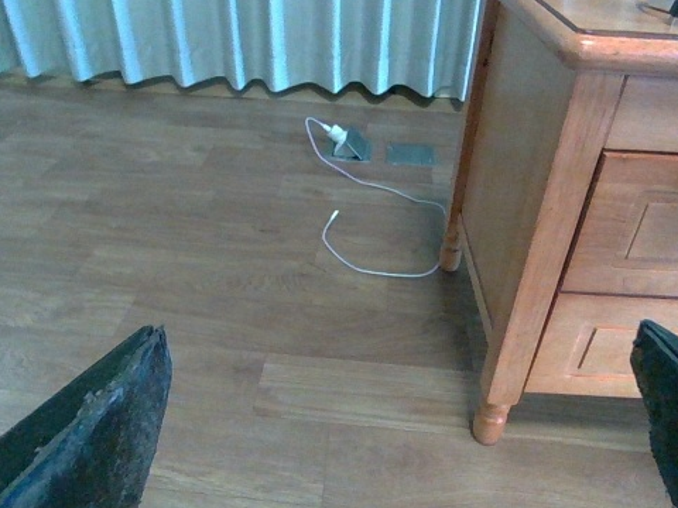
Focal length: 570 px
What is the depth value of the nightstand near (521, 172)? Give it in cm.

55.4

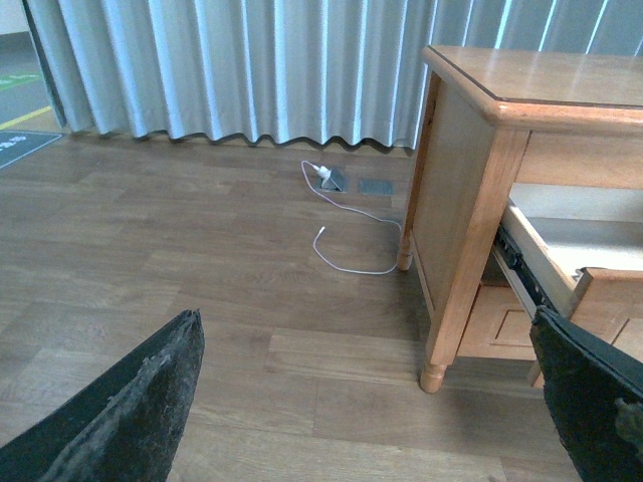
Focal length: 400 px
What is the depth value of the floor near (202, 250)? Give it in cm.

105.3

